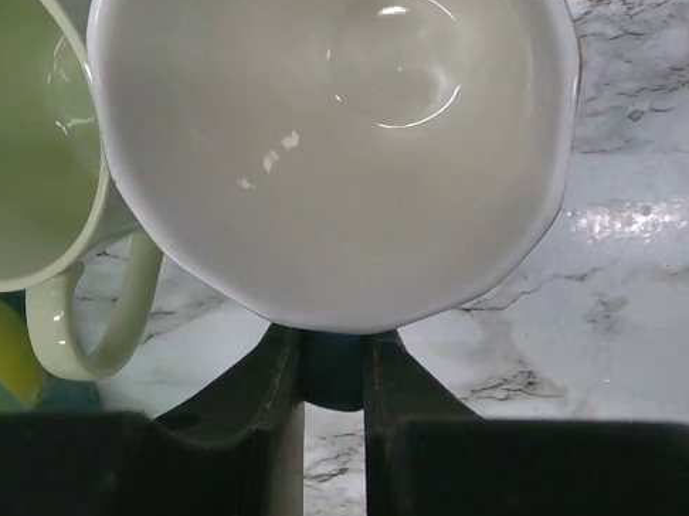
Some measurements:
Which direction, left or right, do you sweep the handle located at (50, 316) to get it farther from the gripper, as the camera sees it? left
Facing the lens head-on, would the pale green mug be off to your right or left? right
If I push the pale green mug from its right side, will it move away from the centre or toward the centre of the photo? away from the centre
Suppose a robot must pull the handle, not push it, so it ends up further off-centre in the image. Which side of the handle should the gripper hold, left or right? left
